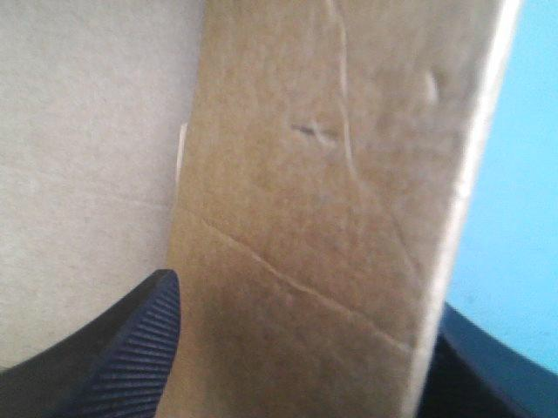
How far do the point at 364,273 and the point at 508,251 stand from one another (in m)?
0.119

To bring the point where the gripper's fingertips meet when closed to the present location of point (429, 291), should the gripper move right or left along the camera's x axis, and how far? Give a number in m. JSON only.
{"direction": "right", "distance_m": 0.023}

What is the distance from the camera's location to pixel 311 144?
0.307 feet

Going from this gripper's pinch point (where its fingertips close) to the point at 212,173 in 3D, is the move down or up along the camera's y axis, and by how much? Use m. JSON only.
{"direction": "up", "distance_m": 0.037}

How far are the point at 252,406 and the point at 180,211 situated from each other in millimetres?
71

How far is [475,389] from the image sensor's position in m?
0.072

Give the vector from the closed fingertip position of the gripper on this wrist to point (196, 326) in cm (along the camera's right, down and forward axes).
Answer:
(-2.7, 1.1, 1.2)

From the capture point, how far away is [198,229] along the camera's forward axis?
0.139 metres

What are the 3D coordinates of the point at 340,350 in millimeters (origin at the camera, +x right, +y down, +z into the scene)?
(12, 32, 85)

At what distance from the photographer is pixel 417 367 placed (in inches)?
2.88

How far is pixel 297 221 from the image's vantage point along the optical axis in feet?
0.318

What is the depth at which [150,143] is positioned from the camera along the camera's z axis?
170 millimetres

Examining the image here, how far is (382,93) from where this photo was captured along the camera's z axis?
0.259 ft

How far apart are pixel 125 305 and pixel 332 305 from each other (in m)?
0.046

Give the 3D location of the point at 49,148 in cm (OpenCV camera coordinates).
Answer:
(-9.0, -1.6, 17.2)

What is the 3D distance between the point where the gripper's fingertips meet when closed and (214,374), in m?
0.029

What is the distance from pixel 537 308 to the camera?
0.576ft

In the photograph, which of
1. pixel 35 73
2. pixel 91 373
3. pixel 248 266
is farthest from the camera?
pixel 35 73

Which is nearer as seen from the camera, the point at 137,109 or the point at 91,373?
the point at 91,373

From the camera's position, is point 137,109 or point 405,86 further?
point 137,109

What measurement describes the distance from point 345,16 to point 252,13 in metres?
0.038

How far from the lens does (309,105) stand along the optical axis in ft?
0.311

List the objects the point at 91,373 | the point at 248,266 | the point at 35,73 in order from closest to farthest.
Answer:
the point at 91,373 < the point at 248,266 < the point at 35,73

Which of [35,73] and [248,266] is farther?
[35,73]

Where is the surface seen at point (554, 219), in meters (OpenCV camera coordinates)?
(0.108, 0.012, 0.170)

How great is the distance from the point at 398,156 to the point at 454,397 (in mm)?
45

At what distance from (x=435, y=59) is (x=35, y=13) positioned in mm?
156
